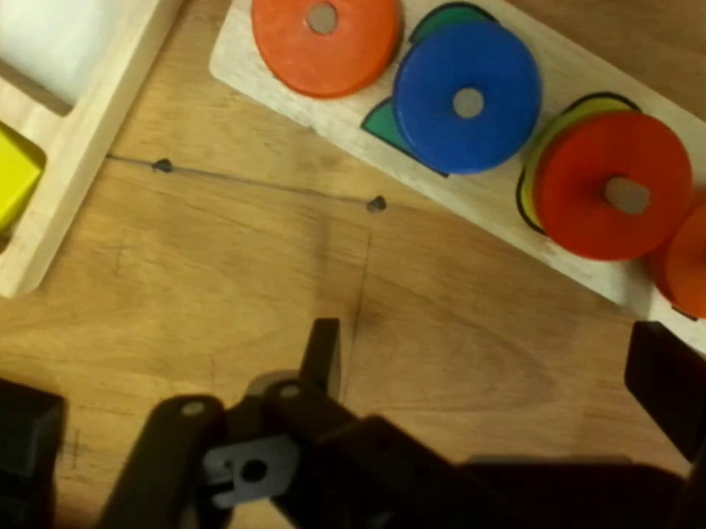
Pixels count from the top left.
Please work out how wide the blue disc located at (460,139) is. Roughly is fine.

4 cm.

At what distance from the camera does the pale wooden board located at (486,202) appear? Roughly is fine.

16 cm.

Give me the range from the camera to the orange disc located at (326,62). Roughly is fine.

14 cm.

